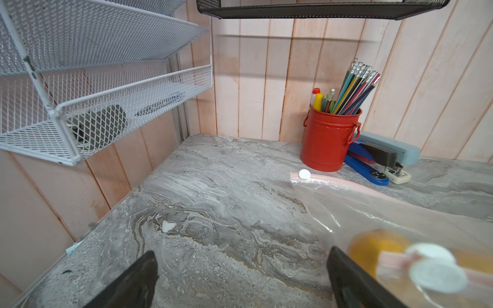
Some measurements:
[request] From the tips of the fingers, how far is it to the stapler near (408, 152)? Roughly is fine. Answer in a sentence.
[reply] The separation between the fingertips and the stapler near (408, 152) measures 0.36 metres.
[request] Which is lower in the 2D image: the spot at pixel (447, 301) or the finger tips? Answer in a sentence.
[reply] In the 2D image, the spot at pixel (447, 301) appears lower than the finger tips.
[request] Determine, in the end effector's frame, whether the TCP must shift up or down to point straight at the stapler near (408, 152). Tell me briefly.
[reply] Move the gripper down.
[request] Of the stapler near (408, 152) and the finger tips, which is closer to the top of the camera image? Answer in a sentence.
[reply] The stapler near (408, 152) is closer to the top edge than the finger tips.
